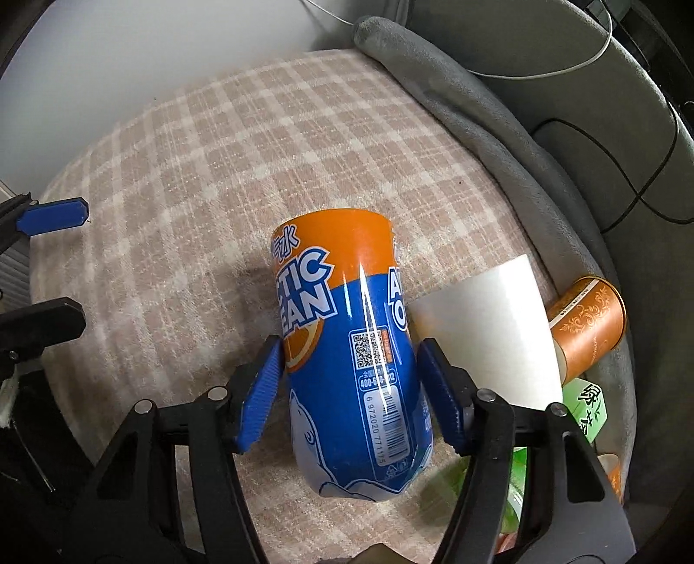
1. Depth reading at the plaid blanket at (208, 165) in cm? Round it. Answer in JSON.
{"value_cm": 17}
2. Tell me the distance from the viewpoint to the grey blanket at (477, 113). Answer in cm. Round it. Answer in JSON.
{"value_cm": 20}
3. how far away is the spot at pixel (310, 390) from the white cup at (486, 330)
Answer in cm. Round it. Answer in JSON.
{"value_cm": 7}
4. The spot at pixel (478, 194) — depth in cm? Round it. Answer in JSON.
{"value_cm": 20}
5. What's the depth to the white cup at (486, 330) in cm? Round it. Answer in JSON.
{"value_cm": 10}
6. Depth to the spot at pixel (225, 219), please. Answer in cm. Round it. Answer in JSON.
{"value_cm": 16}
7. Find the distance between the grey blanket at (477, 113) and the spot at pixel (330, 235). Answer in cm. Round it. Answer in JSON.
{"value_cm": 21}
